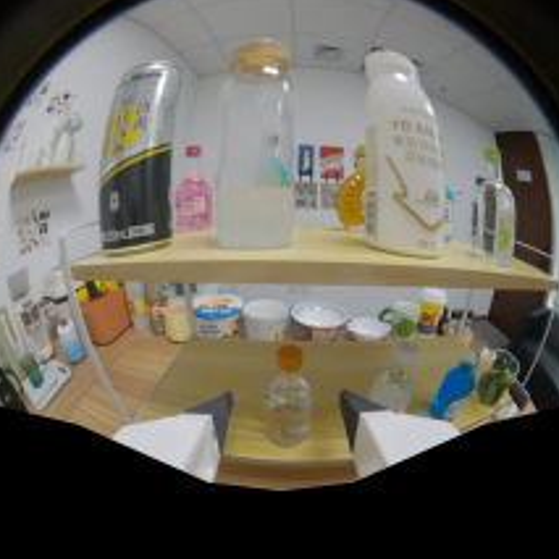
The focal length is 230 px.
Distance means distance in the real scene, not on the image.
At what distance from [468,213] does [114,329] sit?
286.6 cm

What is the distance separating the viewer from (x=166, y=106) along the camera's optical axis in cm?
10.2

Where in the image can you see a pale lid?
(261,56)

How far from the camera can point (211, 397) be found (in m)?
0.221

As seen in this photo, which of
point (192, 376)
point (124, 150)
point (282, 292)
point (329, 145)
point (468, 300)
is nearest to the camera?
point (124, 150)

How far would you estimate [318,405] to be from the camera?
213 mm

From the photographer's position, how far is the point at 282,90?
0.308 ft

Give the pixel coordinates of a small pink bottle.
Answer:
[192,192]

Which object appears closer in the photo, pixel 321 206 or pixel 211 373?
pixel 211 373

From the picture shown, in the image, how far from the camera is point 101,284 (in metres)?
0.515

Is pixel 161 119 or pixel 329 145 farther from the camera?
pixel 329 145

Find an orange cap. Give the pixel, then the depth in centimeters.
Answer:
(289, 358), 14.7 centimeters

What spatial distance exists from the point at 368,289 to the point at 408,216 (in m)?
2.062

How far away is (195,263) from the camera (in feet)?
0.328

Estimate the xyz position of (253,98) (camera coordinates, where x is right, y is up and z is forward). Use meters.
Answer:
(-0.014, 0.096, 0.092)

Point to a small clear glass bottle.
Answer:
[494, 221]

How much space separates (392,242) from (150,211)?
14.0 centimetres

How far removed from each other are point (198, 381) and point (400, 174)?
0.280m

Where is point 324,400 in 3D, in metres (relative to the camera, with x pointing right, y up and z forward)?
(0.048, -0.130, 0.220)

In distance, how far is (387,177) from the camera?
0.105 metres

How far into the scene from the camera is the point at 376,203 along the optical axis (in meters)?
0.116
